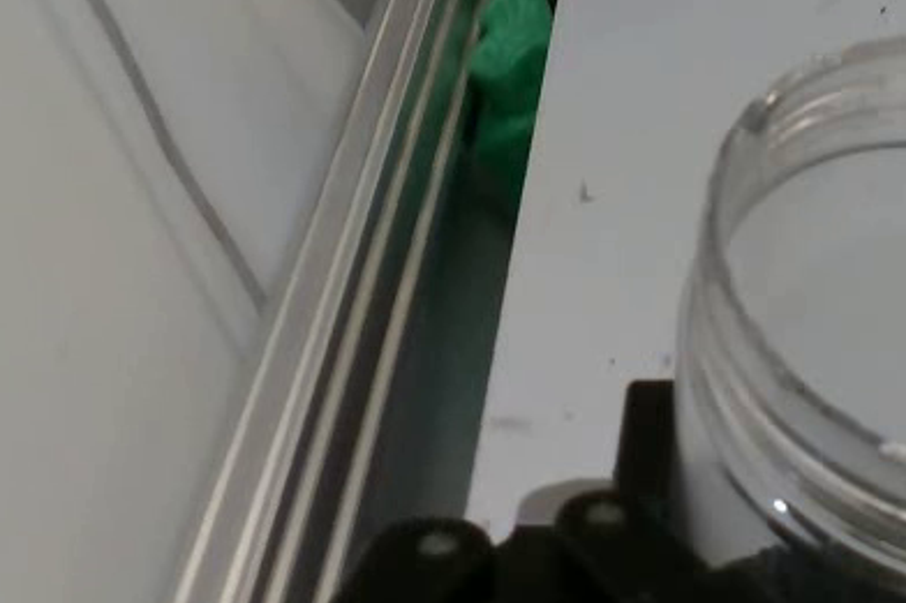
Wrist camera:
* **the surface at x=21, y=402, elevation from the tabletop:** 9 cm.
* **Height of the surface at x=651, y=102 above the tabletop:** 0 cm.
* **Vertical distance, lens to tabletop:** 35 cm.
